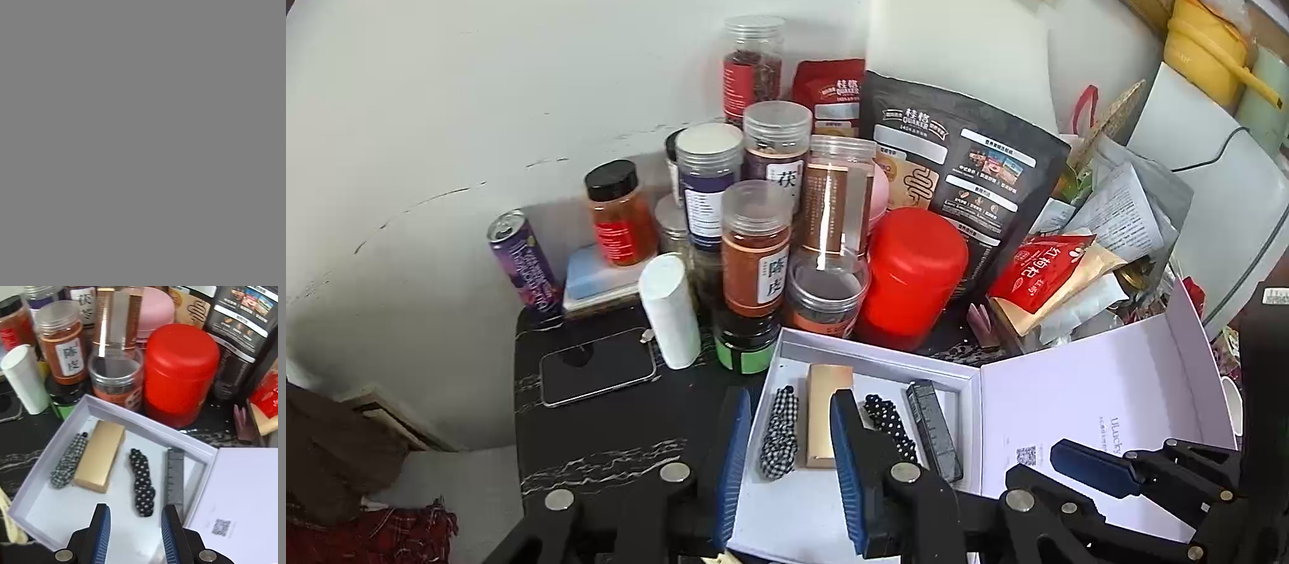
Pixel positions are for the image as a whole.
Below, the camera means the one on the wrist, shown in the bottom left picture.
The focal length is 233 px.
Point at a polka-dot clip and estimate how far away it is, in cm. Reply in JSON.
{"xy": [143, 481], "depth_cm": 32.4}
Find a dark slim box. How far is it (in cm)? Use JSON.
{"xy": [175, 481], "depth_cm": 33.0}
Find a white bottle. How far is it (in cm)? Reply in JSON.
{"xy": [25, 379], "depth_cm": 32.9}
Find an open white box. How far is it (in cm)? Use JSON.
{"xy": [35, 490], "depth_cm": 32.4}
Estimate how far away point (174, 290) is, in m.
0.30
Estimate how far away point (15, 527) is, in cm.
29.2
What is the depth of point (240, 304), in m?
0.25
